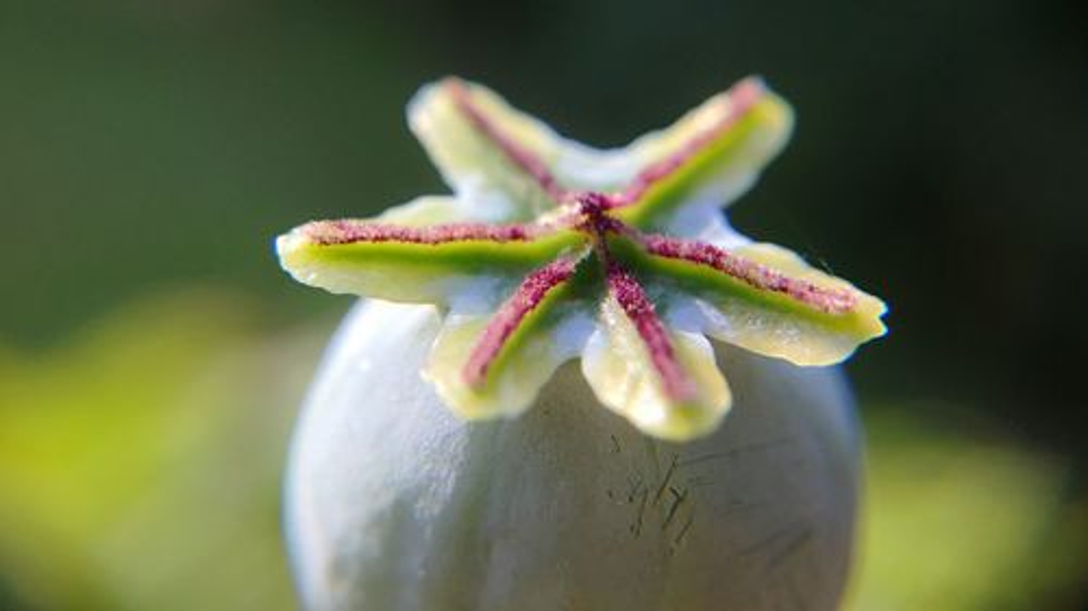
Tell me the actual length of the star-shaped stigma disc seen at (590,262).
Approximately 1.5 centimeters.
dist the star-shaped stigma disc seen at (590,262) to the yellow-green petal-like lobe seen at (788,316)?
Approximately 0.5 centimeters.
